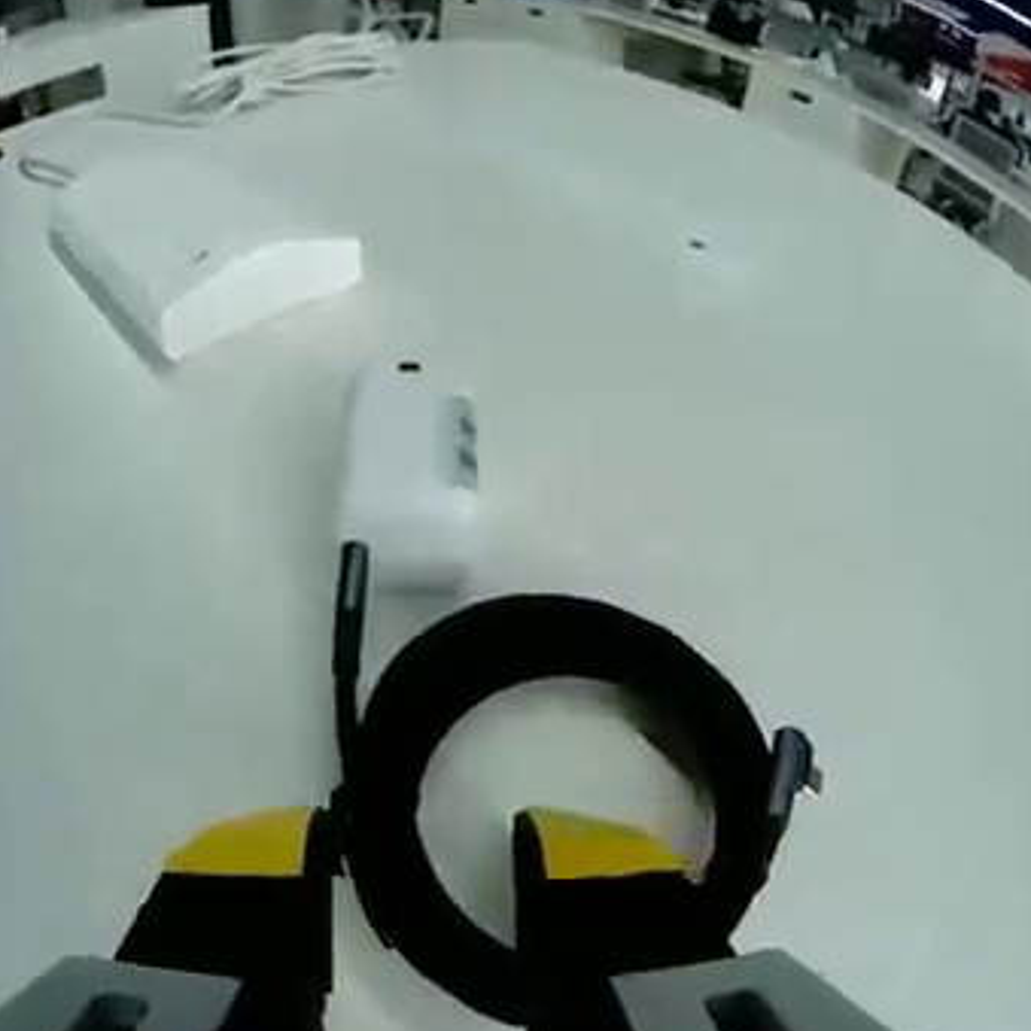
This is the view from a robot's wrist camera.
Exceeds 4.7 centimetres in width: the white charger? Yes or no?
no
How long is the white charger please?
Estimated 5.9 centimetres.
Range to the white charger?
It's about 14.5 centimetres away.
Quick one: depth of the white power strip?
The white power strip sits about 22.8 centimetres away.
